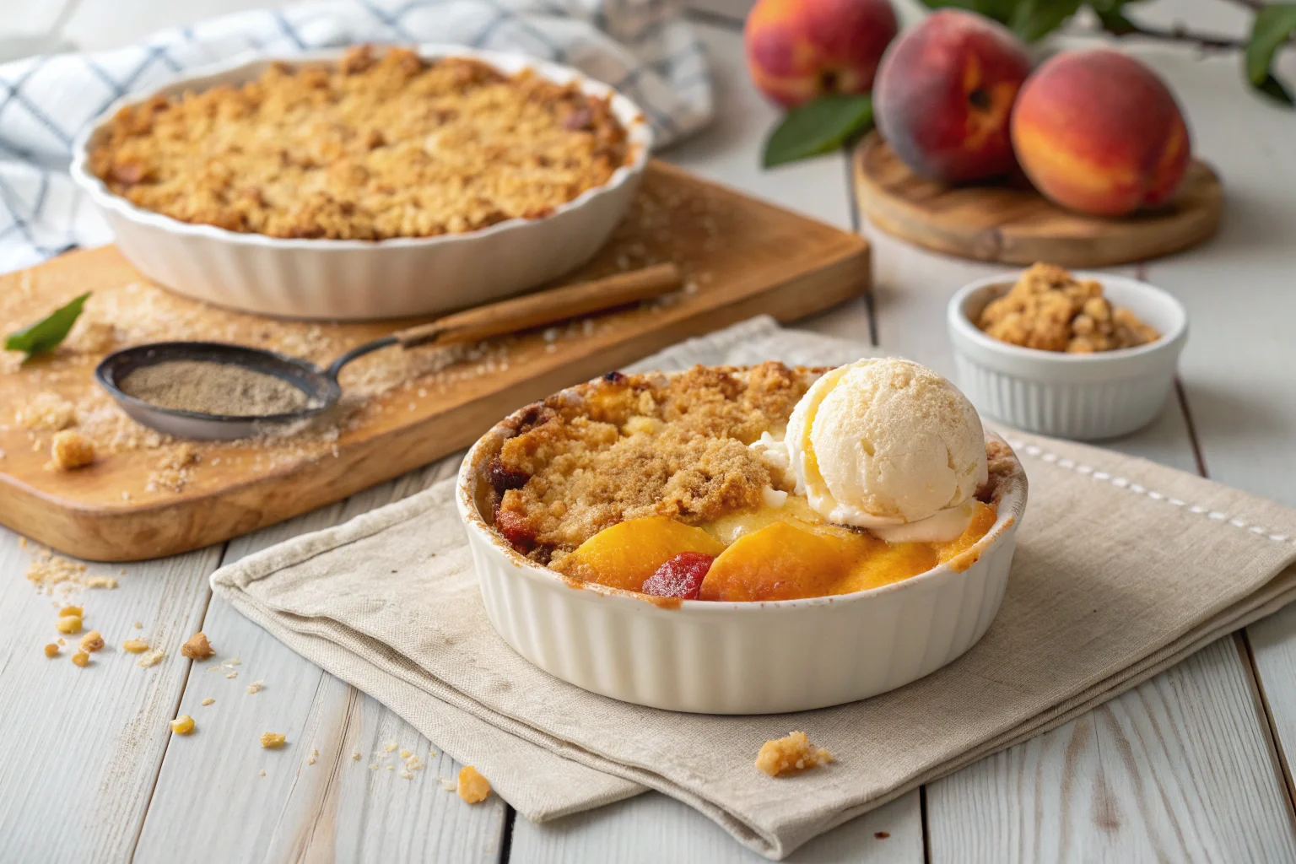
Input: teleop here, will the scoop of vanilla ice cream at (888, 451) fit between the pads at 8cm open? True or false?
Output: True.
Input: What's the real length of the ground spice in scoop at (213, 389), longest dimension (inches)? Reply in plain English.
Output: The length of the ground spice in scoop at (213, 389) is about 2.6in.
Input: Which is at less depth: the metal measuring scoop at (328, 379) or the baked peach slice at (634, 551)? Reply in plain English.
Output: In this photo, of the metal measuring scoop at (328, 379) and the baked peach slice at (634, 551), the one closer to the camera is the baked peach slice.
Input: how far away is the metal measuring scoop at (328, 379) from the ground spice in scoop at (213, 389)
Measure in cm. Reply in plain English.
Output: The segment joining the ground spice in scoop at (213, 389) and the metal measuring scoop at (328, 379) has a length of 4.0cm.
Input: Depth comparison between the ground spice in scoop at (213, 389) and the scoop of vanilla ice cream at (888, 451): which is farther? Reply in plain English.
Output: Of the ground spice in scoop at (213, 389) and the scoop of vanilla ice cream at (888, 451), the one with the larger depth is the ground spice in scoop.
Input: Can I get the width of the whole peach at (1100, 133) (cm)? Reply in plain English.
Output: The whole peach at (1100, 133) measures 7.3cm across.
